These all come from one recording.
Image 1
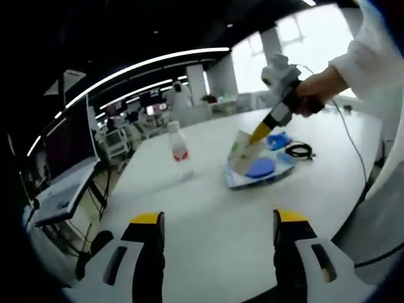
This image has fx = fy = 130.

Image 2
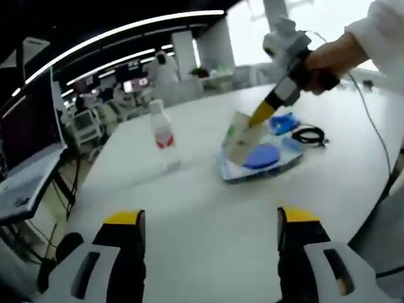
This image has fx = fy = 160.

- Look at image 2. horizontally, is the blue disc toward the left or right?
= right
